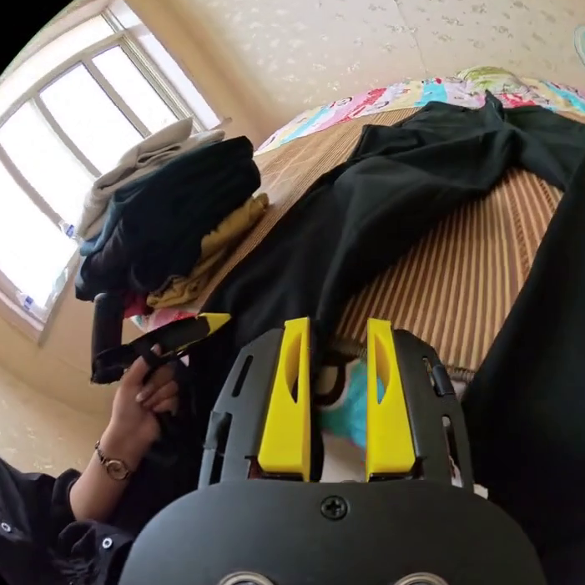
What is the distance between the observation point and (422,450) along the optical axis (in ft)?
0.16

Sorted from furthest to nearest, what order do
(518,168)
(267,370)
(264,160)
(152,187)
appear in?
(264,160) > (152,187) > (518,168) > (267,370)

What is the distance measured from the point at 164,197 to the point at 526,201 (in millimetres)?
520

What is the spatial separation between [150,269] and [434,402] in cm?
44.1

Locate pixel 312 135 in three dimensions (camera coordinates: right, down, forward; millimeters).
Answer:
(55, -630, 830)

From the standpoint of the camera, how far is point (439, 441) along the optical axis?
0.05m

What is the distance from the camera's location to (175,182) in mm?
371

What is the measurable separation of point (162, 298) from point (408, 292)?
0.47 m

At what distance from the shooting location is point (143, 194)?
0.33 m

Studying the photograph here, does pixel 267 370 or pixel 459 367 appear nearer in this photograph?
pixel 267 370

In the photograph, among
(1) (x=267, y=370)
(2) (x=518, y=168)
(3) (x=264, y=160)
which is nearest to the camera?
(1) (x=267, y=370)

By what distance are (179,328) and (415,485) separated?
0.26m

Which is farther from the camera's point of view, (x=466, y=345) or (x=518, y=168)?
(x=518, y=168)

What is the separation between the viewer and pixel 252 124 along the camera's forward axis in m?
1.73

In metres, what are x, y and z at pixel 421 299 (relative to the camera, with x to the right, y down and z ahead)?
(0.111, 0.003, 0.180)

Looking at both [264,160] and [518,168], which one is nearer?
[518,168]

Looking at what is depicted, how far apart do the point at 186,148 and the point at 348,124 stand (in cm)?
58.5

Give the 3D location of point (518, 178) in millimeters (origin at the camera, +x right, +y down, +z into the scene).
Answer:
(286, -170, 195)

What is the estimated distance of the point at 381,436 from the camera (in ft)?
0.19

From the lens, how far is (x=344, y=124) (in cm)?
73.2

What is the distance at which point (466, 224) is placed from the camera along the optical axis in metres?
0.20

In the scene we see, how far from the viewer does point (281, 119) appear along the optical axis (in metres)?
1.64

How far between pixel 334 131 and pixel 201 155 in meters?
0.53
